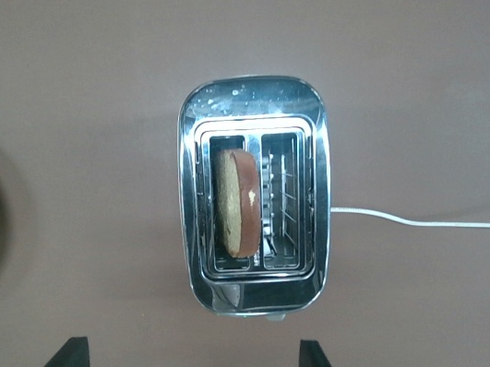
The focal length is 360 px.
Operator: What is the distance that the fingertips are from the toaster at (251, 106) in centimeters? Roughly is fine. Format: JSON
Robot: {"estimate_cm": 26}
